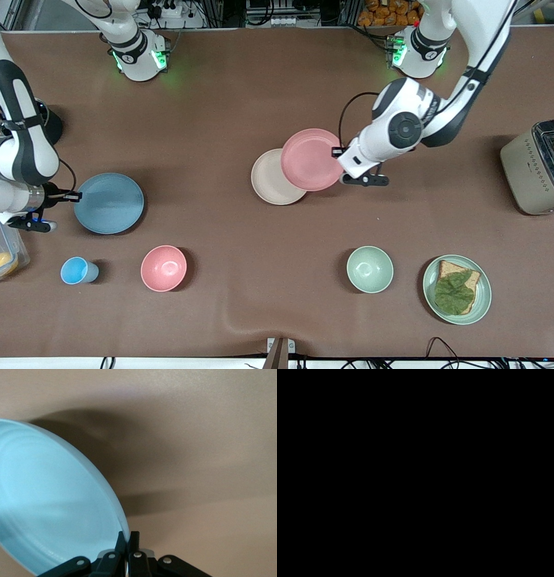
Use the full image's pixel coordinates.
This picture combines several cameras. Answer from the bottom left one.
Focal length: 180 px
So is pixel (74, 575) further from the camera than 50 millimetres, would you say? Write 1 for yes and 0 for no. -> 1
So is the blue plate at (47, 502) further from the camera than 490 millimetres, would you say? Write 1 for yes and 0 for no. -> 0
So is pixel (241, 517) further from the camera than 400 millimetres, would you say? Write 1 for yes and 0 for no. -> 0
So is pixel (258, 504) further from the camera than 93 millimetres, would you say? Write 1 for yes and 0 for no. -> 1
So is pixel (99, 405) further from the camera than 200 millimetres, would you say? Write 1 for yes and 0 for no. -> 0
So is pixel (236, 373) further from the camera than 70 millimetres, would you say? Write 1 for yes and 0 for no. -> 1
